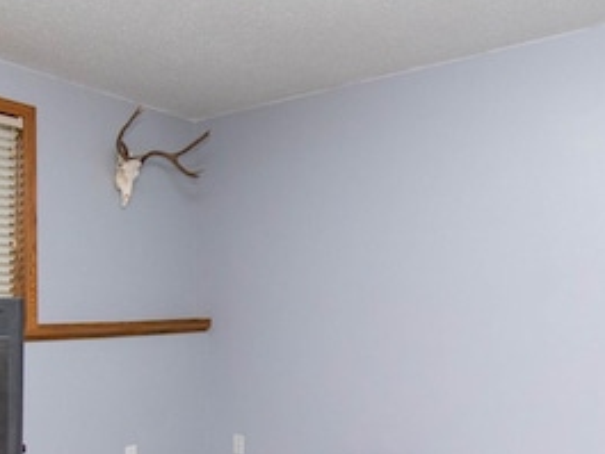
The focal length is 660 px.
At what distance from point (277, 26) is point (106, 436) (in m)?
2.17

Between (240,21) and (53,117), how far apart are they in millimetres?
1130

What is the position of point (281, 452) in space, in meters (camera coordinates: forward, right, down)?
(3.53, -0.12, 1.26)

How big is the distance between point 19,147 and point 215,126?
128 centimetres

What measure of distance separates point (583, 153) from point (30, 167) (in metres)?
2.42

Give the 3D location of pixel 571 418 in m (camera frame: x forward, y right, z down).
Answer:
(2.78, 1.10, 0.81)

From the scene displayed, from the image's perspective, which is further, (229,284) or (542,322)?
(229,284)

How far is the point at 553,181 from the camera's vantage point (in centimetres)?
293

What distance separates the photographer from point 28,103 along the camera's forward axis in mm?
3104

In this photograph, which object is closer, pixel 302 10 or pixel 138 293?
pixel 302 10

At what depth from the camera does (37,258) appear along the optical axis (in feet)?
10.0

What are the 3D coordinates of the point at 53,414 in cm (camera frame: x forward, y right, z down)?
(301, -122, 91)

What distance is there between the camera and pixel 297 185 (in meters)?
3.64

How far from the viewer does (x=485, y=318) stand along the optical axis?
9.91 feet

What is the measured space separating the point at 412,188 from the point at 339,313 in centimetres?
73

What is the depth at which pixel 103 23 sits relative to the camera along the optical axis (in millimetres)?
2682

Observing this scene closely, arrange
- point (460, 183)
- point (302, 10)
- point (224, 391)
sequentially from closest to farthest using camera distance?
point (302, 10)
point (460, 183)
point (224, 391)

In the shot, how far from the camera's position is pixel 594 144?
2870 millimetres

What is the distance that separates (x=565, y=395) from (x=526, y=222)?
752 millimetres

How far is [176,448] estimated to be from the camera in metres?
3.69

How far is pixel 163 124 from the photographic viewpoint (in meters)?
3.88

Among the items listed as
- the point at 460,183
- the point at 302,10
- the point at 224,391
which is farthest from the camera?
the point at 224,391

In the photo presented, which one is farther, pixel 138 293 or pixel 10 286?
pixel 138 293
